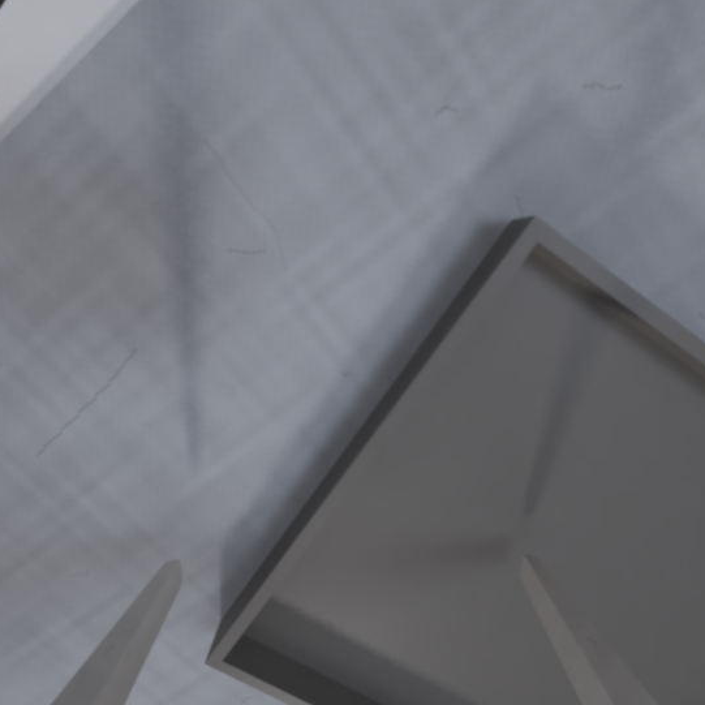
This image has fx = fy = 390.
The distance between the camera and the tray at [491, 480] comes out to 87 mm.
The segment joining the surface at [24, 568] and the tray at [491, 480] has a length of 117 mm.
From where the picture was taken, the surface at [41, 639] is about 106 mm away.
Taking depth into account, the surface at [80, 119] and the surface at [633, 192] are 104 mm apart.
